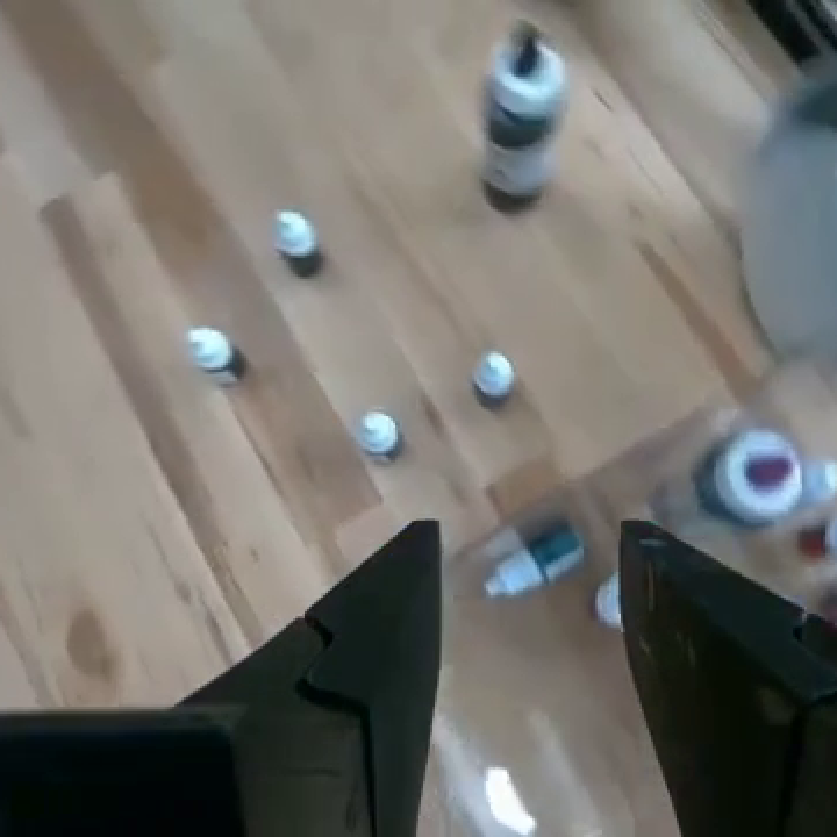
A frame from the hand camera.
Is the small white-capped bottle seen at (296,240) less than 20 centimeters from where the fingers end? No.
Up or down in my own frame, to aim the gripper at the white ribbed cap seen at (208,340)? Down.
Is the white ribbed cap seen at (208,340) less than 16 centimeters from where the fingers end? No.
